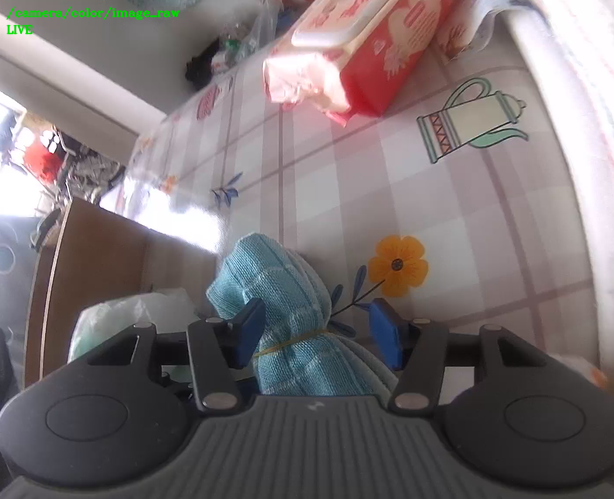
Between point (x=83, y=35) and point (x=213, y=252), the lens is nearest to point (x=213, y=252).
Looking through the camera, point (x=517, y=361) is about 2.7 inches away.
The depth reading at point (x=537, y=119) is 6.1 inches.
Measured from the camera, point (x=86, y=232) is 13.3 inches away.
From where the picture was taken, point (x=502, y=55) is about 6.7 inches away.
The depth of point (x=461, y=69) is 7.6 inches.
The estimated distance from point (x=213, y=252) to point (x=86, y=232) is 7.4 inches.
